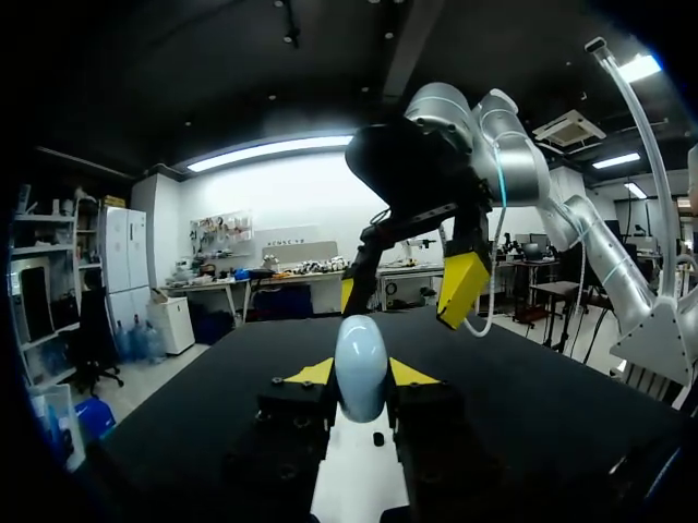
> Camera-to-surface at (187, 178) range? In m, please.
2.76 m
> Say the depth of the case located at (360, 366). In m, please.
0.09 m
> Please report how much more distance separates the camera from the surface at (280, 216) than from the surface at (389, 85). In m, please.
0.96 m
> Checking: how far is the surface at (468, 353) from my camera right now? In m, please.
0.37 m
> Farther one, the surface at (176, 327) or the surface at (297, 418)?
The surface at (176, 327)
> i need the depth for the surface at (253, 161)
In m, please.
2.92 m
